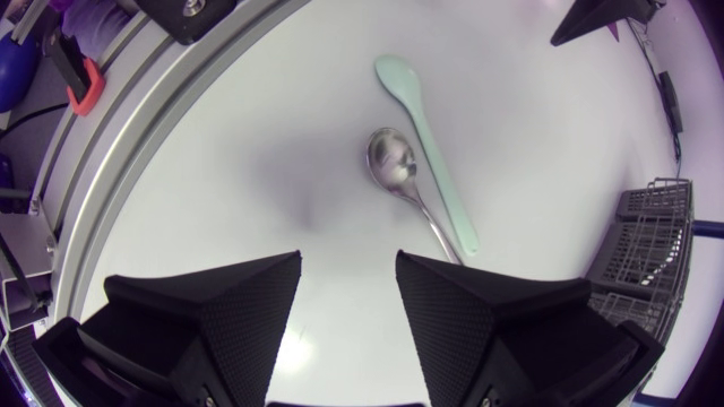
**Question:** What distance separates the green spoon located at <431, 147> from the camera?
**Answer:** Roughly 15.0 centimeters.

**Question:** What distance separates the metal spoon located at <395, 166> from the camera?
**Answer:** Roughly 13.6 centimeters.

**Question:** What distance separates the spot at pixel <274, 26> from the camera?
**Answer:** Roughly 14.3 centimeters.

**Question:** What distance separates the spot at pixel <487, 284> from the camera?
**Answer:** Roughly 6.0 centimeters.

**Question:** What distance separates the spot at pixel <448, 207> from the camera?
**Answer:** Roughly 15.0 centimeters.

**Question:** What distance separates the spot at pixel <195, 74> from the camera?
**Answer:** Roughly 12.0 centimeters.

